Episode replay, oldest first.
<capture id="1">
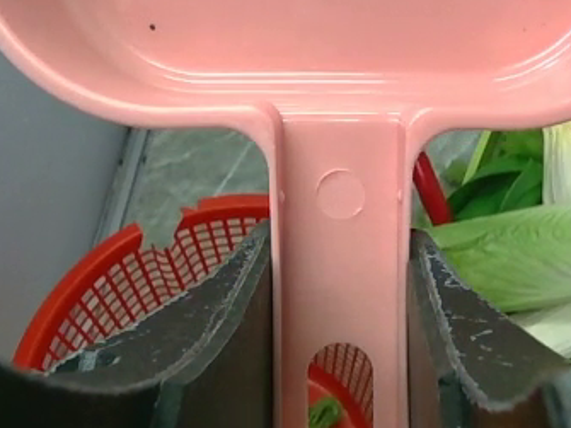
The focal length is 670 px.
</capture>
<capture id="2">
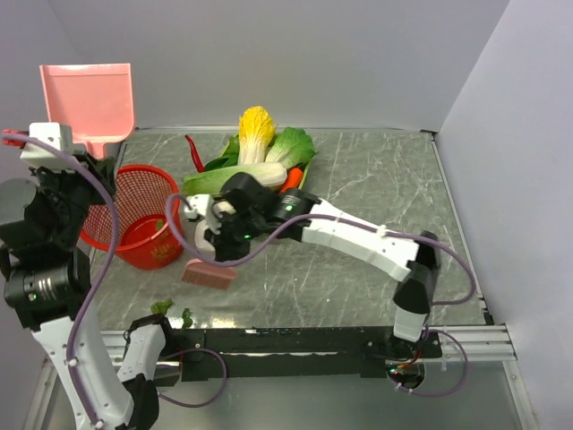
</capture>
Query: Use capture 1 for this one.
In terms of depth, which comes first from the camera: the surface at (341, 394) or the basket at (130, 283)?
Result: The basket at (130, 283)
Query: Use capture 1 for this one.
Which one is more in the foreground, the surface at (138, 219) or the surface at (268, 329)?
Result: The surface at (268, 329)
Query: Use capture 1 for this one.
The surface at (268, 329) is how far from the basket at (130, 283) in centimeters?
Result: 37.9 cm
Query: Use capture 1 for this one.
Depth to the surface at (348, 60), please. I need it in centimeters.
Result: 14.5 cm
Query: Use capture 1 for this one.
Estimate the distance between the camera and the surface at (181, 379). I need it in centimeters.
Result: 7.1 cm
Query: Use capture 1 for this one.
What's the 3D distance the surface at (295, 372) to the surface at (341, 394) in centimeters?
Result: 46.9 cm
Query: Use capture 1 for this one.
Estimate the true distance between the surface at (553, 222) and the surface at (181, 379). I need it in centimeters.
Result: 49.6 cm
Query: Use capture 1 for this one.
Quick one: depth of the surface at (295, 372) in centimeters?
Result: 13.1 cm
